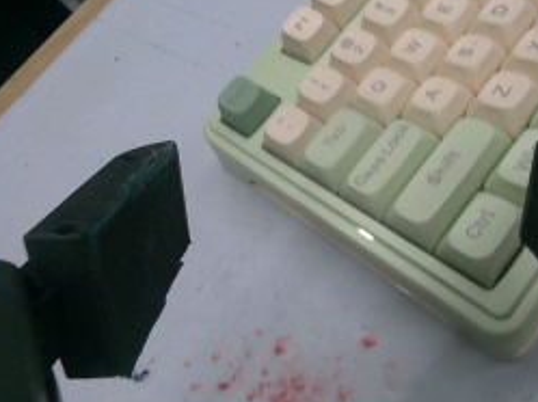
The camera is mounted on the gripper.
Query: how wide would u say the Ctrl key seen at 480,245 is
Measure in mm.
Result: 16 millimeters
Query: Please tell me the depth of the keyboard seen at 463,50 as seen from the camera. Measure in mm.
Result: It's about 152 millimeters away.
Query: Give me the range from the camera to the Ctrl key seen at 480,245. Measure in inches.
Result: About 4.7 inches.
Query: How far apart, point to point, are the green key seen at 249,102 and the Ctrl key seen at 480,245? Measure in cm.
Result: Somewhere around 9.9 centimeters.
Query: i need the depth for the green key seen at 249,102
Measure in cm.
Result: Somewhere near 17.3 centimeters.
